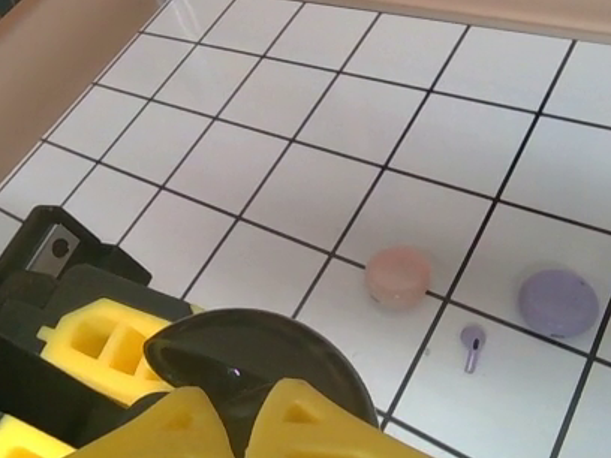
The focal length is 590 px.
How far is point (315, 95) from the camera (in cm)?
62.0
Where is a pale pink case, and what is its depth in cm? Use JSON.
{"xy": [396, 276], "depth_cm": 45.4}
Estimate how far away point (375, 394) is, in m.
0.424
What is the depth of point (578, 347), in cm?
39.9
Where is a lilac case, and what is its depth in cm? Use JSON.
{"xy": [557, 304], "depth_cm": 40.6}
